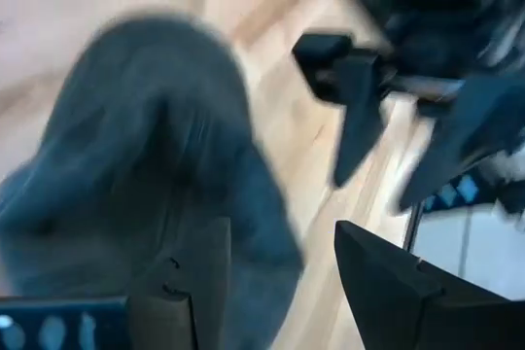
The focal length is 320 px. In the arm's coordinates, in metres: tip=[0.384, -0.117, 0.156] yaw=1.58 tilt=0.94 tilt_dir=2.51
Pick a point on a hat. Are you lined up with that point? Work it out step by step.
Hat: pixel (139, 166)
Going straight down, the gripper lands at: (129, 265)
Error right in the image ≈ -0.003 m
Error up in the image ≈ 0.076 m
Image right, in the arm's axes = (cos(yaw), sin(yaw)) = (cos(1.58), sin(1.58)) = (-0.009, 1.000)
Image up, in the arm's axes = (-sin(yaw), cos(yaw)) = (-1.000, -0.009)
Move = error right · image right + error up · image up = -0.003 · (-0.009, 1.000) + 0.076 · (-1.000, -0.009) = (-0.076, -0.004) m
Target = tip + move = (0.384, -0.117) + (-0.076, -0.004) = (0.308, -0.121) m
Length of the move = √((-0.076)² + (-0.004)²) = 0.076 m
Lined up (within 0.02 m)? 0.076 ≥ 0.02, so no
